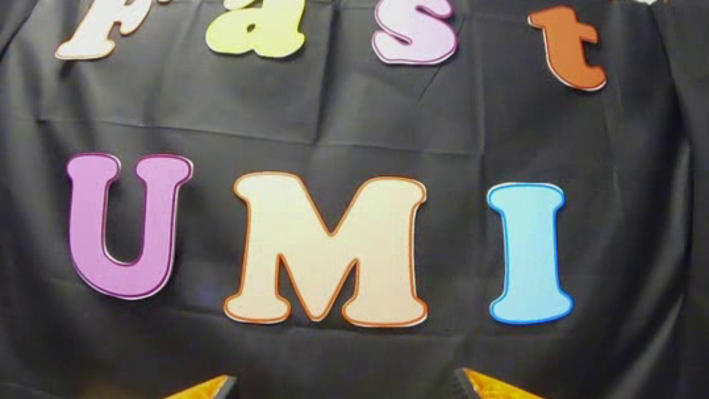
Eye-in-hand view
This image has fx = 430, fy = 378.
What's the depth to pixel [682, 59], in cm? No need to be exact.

87

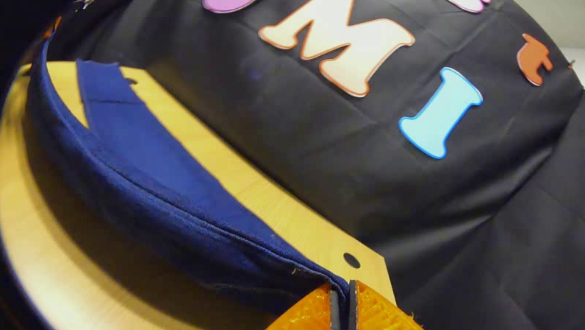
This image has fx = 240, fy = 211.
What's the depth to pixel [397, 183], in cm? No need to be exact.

60

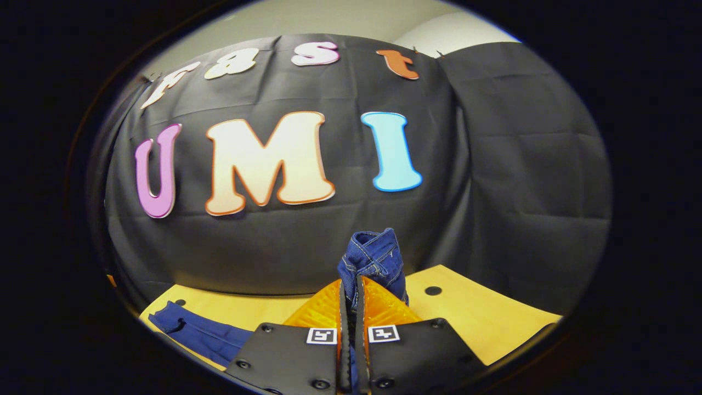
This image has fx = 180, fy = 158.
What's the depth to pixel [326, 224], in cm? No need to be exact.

42

